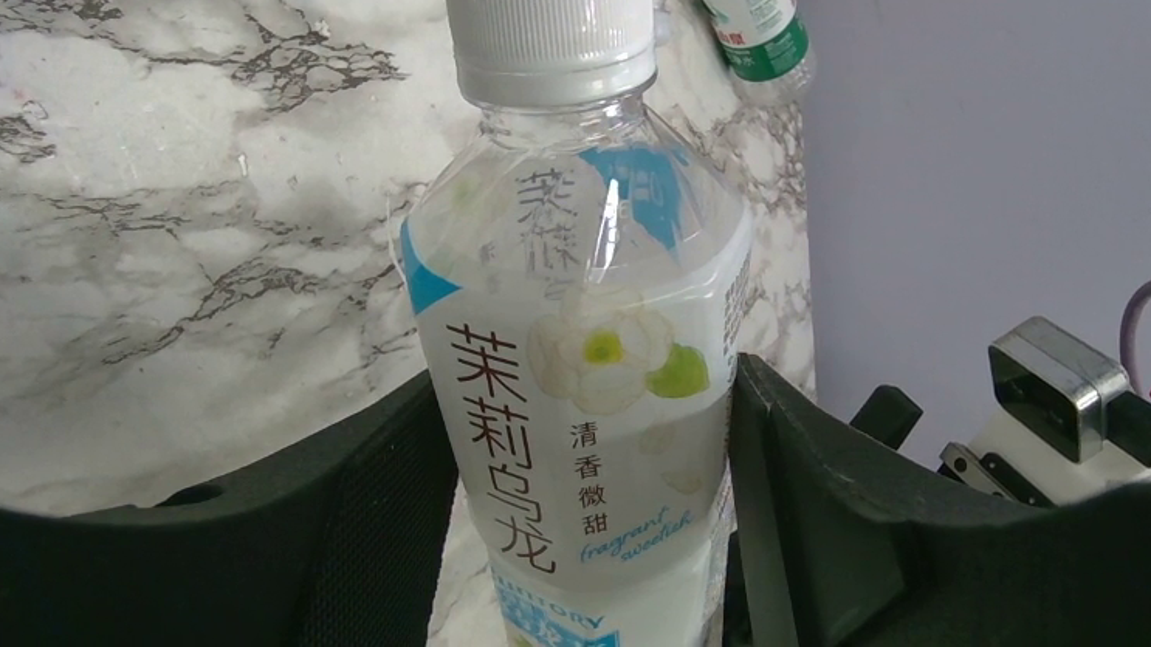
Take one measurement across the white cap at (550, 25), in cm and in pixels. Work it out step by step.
Physical size ≈ 2.9 cm
Edge pixels: (453, 35), (653, 15)
Size in pixels = sqrt((653 - 453)^2 + (35 - 15)^2) = 201 px
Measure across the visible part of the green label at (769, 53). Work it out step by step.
Physical size ≈ 6.1 cm
Edge pixels: (731, 67), (807, 40)
Size in pixels = sqrt((807 - 731)^2 + (67 - 40)^2) = 81 px
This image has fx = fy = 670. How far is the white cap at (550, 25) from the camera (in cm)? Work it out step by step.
Depth = focal length * physical size / size in pixels = 670 * 2.9 / 201 = 9.7 cm
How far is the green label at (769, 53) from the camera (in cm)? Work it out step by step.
Depth = focal length * physical size / size in pixels = 670 * 6.1 / 81 = 50.5 cm
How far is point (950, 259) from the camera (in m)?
0.727
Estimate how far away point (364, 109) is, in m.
0.251
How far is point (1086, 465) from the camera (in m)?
0.249
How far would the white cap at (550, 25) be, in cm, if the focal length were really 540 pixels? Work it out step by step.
Depth = focal length * physical size / size in pixels = 540 * 2.9 / 201 = 7.8 cm
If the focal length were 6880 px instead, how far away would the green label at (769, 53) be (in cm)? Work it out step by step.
Depth = focal length * physical size / size in pixels = 6880 * 6.1 / 81 = 518.1 cm
